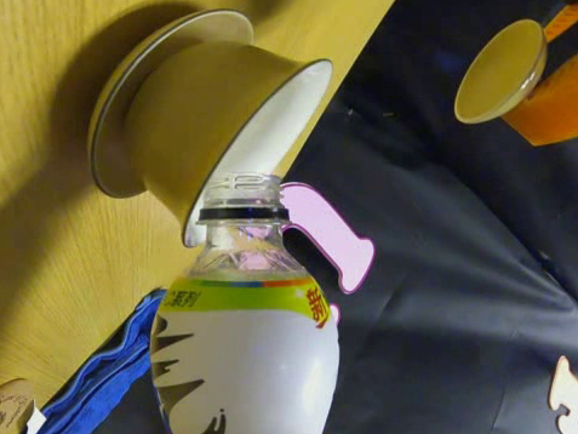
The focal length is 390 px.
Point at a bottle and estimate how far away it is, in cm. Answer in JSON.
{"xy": [244, 335], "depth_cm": 9.0}
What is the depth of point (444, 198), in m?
0.781
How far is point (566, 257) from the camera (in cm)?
74.5
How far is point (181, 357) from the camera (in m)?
0.092
